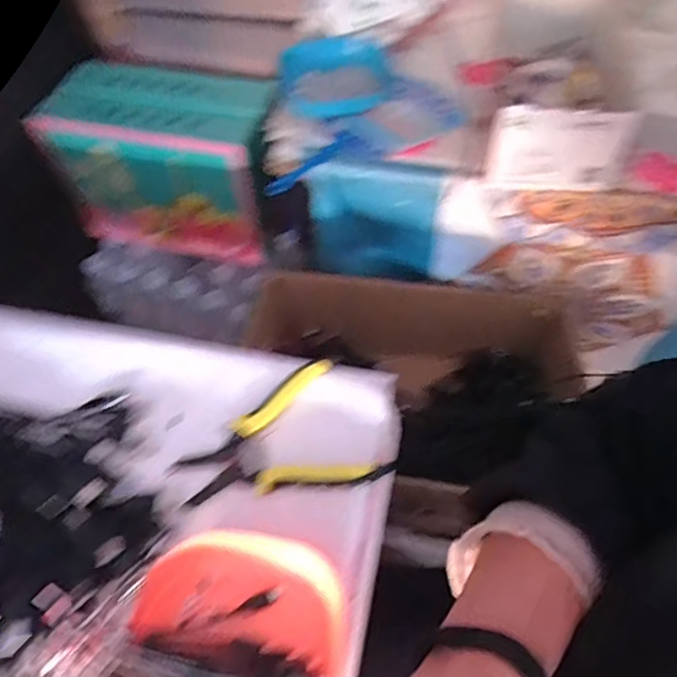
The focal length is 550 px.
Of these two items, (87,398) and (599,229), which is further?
(599,229)

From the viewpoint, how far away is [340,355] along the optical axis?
33.81 inches

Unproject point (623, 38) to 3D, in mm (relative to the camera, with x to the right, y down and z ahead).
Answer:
(356, -374, 692)

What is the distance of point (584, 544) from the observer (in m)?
0.27

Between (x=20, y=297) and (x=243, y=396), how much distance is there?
0.80 metres

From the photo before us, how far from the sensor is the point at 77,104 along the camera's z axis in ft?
2.64

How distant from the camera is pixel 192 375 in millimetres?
494

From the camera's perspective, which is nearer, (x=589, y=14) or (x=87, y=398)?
(x=87, y=398)

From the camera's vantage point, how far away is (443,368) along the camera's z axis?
0.84 metres

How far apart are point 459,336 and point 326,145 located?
350 millimetres

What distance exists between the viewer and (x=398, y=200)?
0.64 m

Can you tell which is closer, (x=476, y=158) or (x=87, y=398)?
(x=87, y=398)

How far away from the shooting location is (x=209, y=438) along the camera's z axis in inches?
18.19

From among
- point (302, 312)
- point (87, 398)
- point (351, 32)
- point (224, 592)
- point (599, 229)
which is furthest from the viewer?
point (302, 312)

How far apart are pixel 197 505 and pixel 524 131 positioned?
44.0 cm

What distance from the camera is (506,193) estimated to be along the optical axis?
59.0 centimetres

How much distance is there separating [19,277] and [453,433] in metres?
0.85

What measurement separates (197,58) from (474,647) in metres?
0.86

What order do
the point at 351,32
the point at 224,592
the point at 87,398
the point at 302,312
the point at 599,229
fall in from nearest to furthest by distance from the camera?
the point at 224,592, the point at 87,398, the point at 599,229, the point at 351,32, the point at 302,312

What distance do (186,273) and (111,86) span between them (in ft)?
0.96

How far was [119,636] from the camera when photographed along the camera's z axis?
0.35 metres

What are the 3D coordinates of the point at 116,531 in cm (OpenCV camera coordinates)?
(-16.7, 14.5, 41.7)

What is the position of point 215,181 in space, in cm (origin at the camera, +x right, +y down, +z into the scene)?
(-17.8, -22.8, 80.2)
